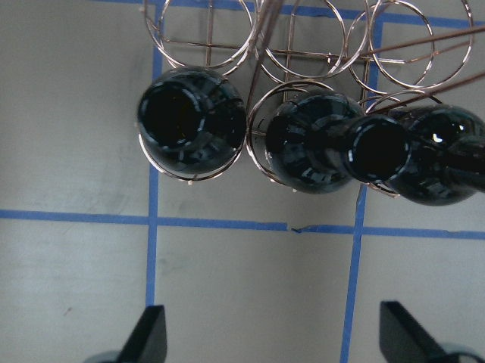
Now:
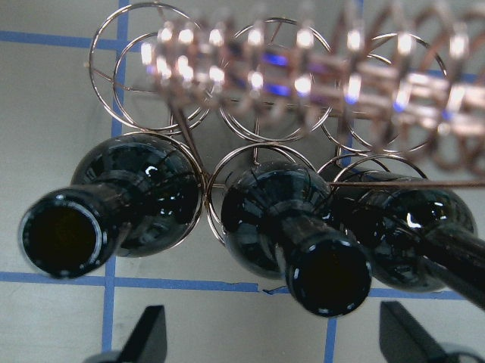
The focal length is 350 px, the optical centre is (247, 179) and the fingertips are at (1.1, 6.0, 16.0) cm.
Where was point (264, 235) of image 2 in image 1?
[309, 150]
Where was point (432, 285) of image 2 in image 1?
[458, 194]
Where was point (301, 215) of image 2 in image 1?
[343, 121]
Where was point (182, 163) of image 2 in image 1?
[234, 91]
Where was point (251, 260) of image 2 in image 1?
[296, 176]
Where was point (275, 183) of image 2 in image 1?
[314, 106]
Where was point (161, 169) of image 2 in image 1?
[216, 95]
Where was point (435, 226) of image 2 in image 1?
[456, 139]
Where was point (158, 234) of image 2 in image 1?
[211, 154]
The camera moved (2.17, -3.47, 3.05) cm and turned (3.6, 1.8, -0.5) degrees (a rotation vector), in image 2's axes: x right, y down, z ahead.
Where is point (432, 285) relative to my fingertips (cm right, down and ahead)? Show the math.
Same point in image 1: (458, 194)
Lens distortion: small
Without the rotation = (458, 194) rotated by (-3.6, -1.8, 0.5) degrees = (444, 217)
Parallax in y = 217 − 285 = -68 px
Pixels from centre = 217 − 179 = 38 px
Depth = (focal length × move down − pixels from centre × move ahead) ÷ parallax = (350 × (-3.47) − 38 × 3.05) ÷ (-68) = (-1214.5 − 115.9) ÷ (-68) = -1330.4 ÷ (-68) = 19.6 cm
Right of the camera = (x − centre x) × depth ÷ focal length = (432 − 247) × 19.6 ÷ 350 = 10.4 cm
Down from the camera = (y − centre y) × depth ÷ focal length = (285 − 179) × 19.6 ÷ 350 = 5.9 cm
From the fingertips = (right, down, depth) − fingertips = (10.4, 5.9, 19.6) − (1.1, 6.0, 16.0) = (9.3, -0.1, 3.6) cm
If I closed now, would that point be between the fingertips? no
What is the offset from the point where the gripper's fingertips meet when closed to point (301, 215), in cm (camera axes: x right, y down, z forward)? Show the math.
Same point in image 1: (343, 121)
Lens distortion: small
Without the rotation = (343, 121) rotated by (-3.6, -1.8, 0.5) degrees = (331, 145)
Parallax in y = 145 − 215 = -70 px
Pixels from centre = 145 − 179 = -34 px
Depth = (focal length × move down − pixels from centre × move ahead) ÷ parallax = (350 × (-3.47) − (-34) × 3.05) ÷ (-70) = (-1214.5 − (-103.7)) ÷ (-70) = -1110.8 ÷ (-70) = 15.9 cm
Right of the camera = (x − centre x) × depth ÷ focal length = (301 − 247) × 15.9 ÷ 350 = 2.5 cm
Down from the camera = (y − centre y) × depth ÷ focal length = (215 − 179) × 15.9 ÷ 350 = 1.6 cm
From the fingertips = (right, down, depth) − fingertips = (2.5, 1.6, 15.9) − (1.1, 6.0, 16.0) = (1.4, -4.4, -0.1) cm
If I closed now, would that point be between the fingertips? no
